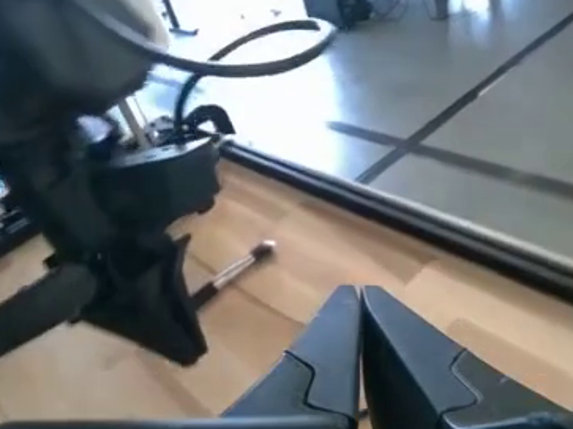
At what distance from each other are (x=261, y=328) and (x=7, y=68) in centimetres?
27.5

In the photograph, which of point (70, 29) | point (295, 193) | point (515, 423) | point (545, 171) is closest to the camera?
point (515, 423)

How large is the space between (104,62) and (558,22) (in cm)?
303.7

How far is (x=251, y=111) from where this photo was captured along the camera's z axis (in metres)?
2.96

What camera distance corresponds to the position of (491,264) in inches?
15.58

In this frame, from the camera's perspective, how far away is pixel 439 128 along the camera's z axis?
7.202 ft

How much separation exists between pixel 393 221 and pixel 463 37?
9.135 ft

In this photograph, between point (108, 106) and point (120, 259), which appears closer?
point (108, 106)

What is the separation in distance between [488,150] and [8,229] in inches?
68.80

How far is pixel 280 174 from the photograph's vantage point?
0.60 m

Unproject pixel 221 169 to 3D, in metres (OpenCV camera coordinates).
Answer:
(-0.082, -0.058, 0.668)

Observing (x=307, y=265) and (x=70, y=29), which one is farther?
(x=307, y=265)

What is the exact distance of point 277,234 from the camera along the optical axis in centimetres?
52.2

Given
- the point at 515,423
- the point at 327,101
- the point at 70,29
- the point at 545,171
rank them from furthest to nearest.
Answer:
1. the point at 327,101
2. the point at 545,171
3. the point at 70,29
4. the point at 515,423

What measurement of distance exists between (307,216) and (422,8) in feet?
11.05

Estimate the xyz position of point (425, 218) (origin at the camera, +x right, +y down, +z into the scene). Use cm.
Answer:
(12.5, 0.3, 45.3)

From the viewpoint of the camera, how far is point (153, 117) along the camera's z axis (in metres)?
0.81

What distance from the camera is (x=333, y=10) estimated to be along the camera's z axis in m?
3.51

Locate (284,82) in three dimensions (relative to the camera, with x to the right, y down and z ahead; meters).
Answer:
(-0.004, -0.800, 3.135)

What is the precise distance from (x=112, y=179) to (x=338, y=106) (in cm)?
247.2

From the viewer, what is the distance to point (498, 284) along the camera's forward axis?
0.38 meters

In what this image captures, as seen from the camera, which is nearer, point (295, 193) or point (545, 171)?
point (295, 193)

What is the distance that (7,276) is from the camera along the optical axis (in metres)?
0.61
